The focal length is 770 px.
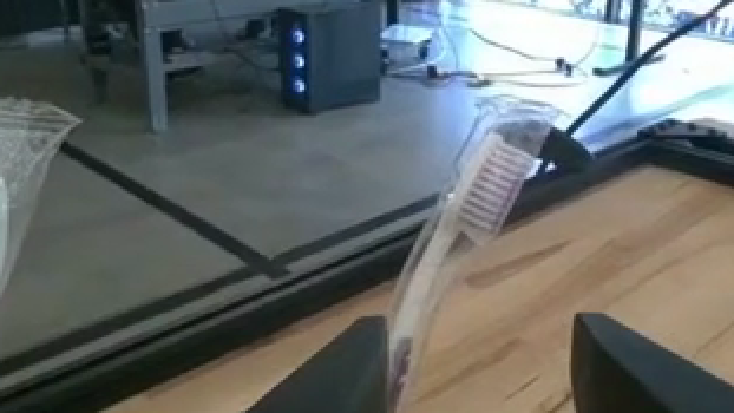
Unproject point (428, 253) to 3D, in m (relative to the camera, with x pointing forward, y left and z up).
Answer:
(0.227, -0.019, -0.014)

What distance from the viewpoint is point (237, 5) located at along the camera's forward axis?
3.639 m

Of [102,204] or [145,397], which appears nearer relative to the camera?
[145,397]

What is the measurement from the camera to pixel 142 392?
0.381 metres

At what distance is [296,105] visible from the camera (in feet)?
12.864

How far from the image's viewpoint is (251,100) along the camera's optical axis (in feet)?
13.553

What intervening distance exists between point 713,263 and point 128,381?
376 mm

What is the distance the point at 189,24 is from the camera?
3557 millimetres

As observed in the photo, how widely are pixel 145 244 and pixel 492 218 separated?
247.5cm

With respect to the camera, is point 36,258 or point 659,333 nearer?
point 659,333

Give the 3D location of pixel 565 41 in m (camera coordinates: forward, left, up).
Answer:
(4.871, -1.292, 1.073)

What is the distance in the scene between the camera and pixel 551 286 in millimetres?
479

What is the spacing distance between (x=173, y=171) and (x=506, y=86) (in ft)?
6.574

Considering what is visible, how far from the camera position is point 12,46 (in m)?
5.241

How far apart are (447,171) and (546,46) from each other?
2.055 metres

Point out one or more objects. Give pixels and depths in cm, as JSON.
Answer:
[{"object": "wrapped toothbrush", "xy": [459, 239], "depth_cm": 22.6}]

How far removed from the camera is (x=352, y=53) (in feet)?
12.642

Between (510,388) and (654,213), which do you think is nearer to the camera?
(510,388)
